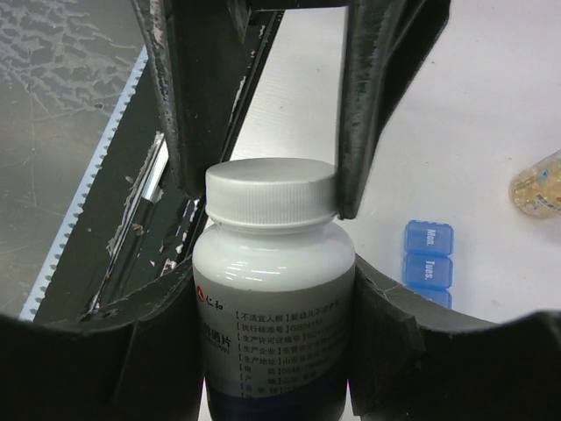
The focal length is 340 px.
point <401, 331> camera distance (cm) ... 7.0
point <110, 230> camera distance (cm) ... 33.4
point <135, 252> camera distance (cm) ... 32.9
